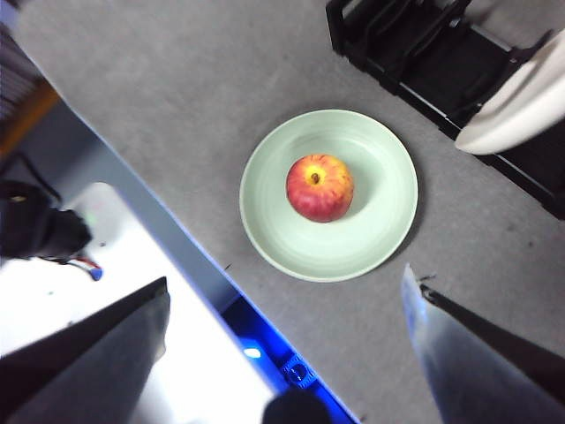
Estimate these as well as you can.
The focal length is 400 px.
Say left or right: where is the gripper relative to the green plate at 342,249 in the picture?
Left

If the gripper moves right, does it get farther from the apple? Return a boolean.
False

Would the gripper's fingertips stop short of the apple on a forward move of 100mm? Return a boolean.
True

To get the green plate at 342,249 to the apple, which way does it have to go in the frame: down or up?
Up

